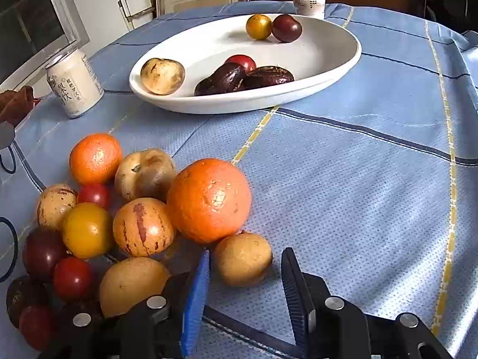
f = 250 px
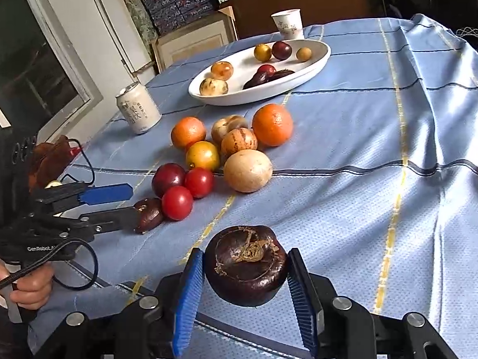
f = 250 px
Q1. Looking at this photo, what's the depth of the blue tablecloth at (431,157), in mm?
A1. Maybe 182mm.

